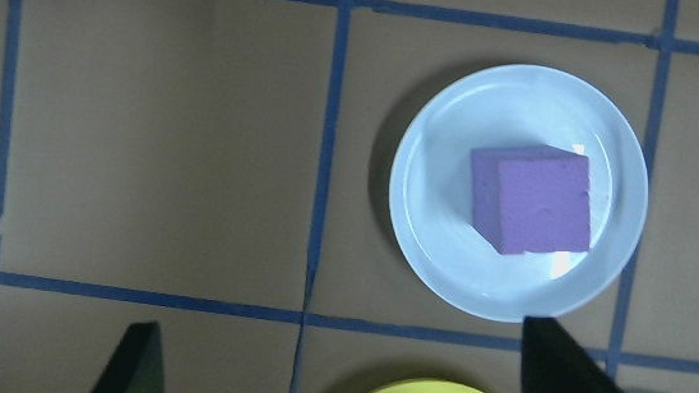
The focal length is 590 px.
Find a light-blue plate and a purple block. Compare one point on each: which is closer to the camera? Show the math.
Light-blue plate: pixel (431, 133), depth: about 44.2 cm
Purple block: pixel (531, 199), depth: about 38.3 cm
Comparison: 38.3 < 44.2
Answer: purple block
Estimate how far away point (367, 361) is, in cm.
46.2
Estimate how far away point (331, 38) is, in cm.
44.6
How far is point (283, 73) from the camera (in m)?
0.448
